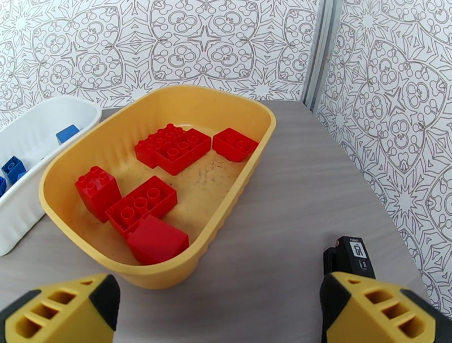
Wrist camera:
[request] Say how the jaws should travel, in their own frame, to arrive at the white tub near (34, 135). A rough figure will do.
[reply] You'd move 29 centimeters to the left, 2 centimeters up and 21 centimeters forward.
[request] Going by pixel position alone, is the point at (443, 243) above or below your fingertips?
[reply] In the picture, the point at (443, 243) is above the fingertips.
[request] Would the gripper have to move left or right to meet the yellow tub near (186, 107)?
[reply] Left for the yellow tub near (186, 107).
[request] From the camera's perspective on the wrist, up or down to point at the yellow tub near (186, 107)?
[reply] Go up to aim at the yellow tub near (186, 107).
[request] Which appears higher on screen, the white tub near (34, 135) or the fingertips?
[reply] The white tub near (34, 135) is higher in the frame.
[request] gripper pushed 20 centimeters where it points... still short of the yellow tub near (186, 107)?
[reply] Yes
